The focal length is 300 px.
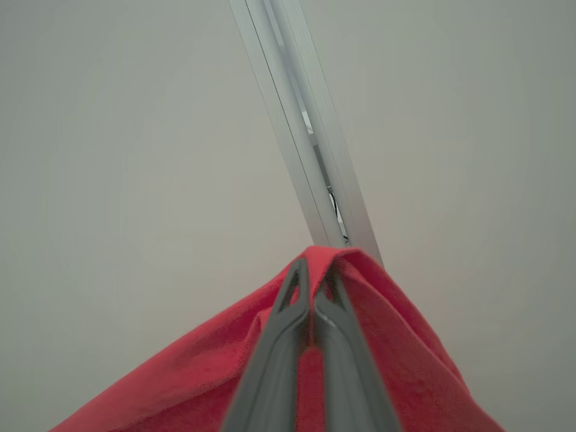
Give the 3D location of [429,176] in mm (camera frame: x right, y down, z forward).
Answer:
(147, -42, 302)

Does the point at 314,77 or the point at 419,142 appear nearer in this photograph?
the point at 419,142

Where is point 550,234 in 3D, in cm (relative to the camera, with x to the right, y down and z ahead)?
(25.6, 1.8, 26.5)

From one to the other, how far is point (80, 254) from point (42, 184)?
109mm

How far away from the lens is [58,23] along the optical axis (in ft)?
1.25

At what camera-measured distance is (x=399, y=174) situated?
0.31 meters

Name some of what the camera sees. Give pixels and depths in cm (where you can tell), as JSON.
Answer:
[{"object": "metal strip", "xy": [303, 140], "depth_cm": 34.0}, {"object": "garment", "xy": [392, 348]}]

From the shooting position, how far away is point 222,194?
384 mm

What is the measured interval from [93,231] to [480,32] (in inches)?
20.88

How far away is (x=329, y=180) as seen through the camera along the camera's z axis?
0.34 metres

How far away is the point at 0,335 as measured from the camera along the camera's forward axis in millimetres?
492

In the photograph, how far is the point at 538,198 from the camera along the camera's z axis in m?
0.27

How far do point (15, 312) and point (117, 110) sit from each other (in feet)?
1.24

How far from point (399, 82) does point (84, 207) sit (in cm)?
43.2

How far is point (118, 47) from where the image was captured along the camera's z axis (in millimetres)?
380

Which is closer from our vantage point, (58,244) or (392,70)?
(392,70)

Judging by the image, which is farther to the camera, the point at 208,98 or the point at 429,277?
the point at 208,98

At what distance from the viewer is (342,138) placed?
0.33 metres
